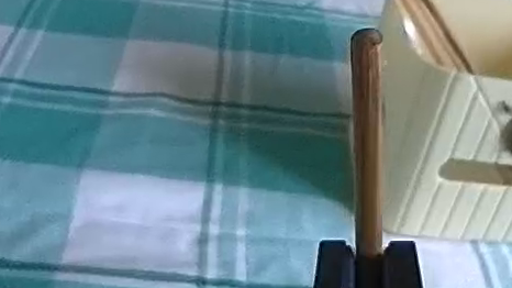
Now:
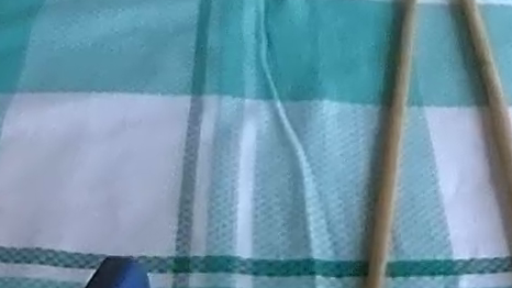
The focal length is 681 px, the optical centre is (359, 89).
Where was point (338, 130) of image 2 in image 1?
out of view
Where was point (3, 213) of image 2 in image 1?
out of view
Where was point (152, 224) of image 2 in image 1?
out of view
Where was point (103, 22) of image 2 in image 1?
out of view
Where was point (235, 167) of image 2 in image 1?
out of view
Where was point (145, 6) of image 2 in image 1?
out of view
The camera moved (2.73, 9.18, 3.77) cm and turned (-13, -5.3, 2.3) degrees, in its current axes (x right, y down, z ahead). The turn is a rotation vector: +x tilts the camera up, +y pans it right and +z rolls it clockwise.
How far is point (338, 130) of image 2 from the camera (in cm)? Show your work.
In image 1: out of view, so can't triangulate
Depth by eye ≈ 27.4 cm
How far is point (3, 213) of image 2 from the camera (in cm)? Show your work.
In image 1: out of view, so can't triangulate
Depth by eye ≈ 22.1 cm
